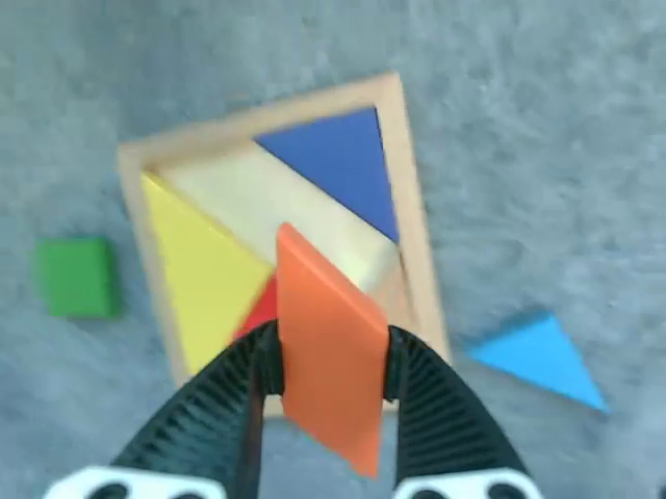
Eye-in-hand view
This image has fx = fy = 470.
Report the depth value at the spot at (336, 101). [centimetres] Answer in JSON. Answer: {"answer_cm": 17.0}
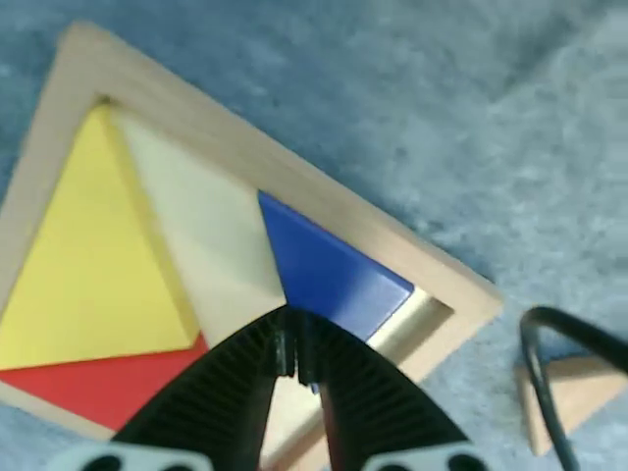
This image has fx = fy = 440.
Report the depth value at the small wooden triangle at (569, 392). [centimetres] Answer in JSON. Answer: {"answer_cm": 12.0}
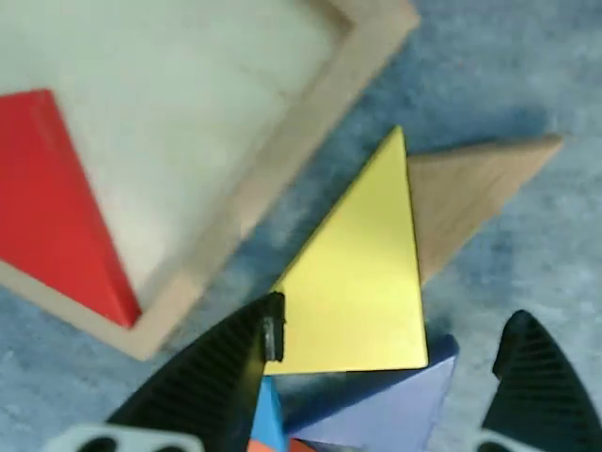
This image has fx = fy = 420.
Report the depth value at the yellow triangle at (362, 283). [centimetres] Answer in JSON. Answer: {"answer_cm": 10.3}
